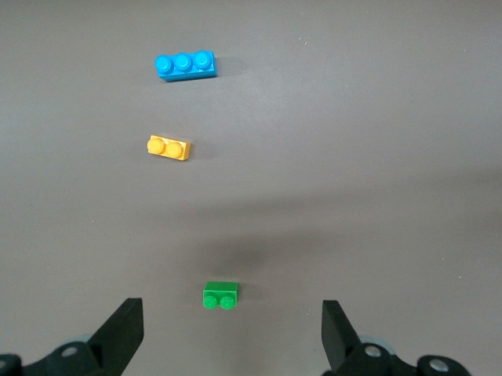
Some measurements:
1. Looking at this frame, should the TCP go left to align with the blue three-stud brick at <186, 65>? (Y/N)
Y
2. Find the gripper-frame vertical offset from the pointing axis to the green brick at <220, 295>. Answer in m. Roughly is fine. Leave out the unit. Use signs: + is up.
-0.17
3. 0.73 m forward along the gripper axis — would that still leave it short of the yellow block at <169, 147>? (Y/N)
N
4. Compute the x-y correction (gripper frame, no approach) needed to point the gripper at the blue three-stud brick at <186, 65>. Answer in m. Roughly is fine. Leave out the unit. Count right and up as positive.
-0.10, 0.24
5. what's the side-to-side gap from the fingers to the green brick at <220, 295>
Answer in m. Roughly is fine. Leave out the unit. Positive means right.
-0.05
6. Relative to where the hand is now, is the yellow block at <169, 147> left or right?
left
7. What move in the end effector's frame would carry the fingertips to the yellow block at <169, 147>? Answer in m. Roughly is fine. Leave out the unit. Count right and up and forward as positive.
-0.13, 0.11, 0.36
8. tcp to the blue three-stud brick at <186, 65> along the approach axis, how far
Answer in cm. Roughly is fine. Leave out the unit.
34
